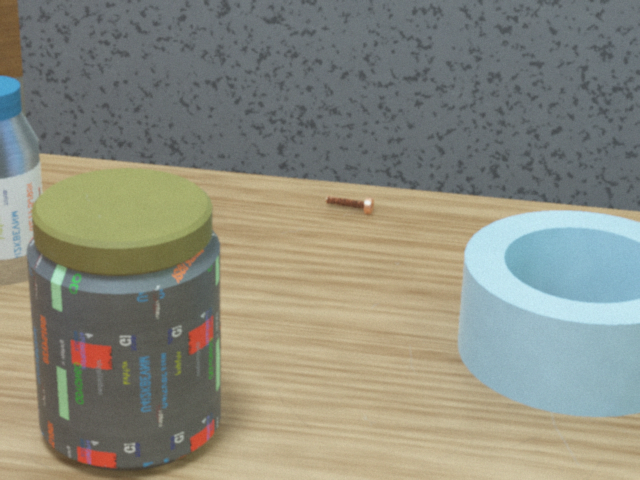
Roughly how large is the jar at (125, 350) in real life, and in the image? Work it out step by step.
Physical size ≈ 12.6 cm
Endpoints: (120, 168), (129, 470)
Size in pixels = √((129 - 120)² + (470 - 168)²) = 302 px
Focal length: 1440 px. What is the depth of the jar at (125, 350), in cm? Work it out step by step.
Distance from the camera = focal length × physical size / size in pixels = 1440 × 12.6 / 302 = 60.1 cm
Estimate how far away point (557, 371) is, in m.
0.638
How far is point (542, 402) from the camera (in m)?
0.648
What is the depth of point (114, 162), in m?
0.879
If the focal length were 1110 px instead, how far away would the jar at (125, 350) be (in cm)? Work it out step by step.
Distance from the camera = focal length × physical size / size in pixels = 1110 × 12.6 / 302 = 46.3 cm
